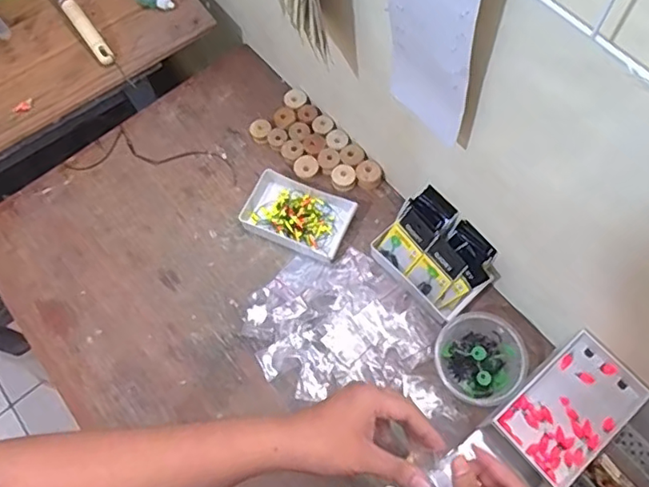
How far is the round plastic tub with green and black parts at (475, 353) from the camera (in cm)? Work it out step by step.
Edge pixels: (434, 359), (528, 359)
True span ≈ 11.1 cm
Span in the image = 528 - 434 = 94 px
Focal length ≈ 570 px
Distance = focal length × true span / span in the image = 570 × 11.1 / 94 = 67.3 cm
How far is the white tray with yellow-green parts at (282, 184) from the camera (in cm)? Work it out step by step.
Edge pixels: (250, 193), (345, 234)
True span ≈ 14.0 cm
Span in the image = √((345 - 250)² + (234 - 193)²) = 103 px
Distance = focal length × true span / span in the image = 570 × 14.0 / 103 = 77.5 cm
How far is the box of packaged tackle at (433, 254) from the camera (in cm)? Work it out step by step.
Edge pixels: (405, 200), (492, 283)
True span ≈ 15.0 cm
Span in the image = √((492 - 405)² + (283 - 200)²) = 120 px
Distance = focal length × true span / span in the image = 570 × 15.0 / 120 = 71.2 cm
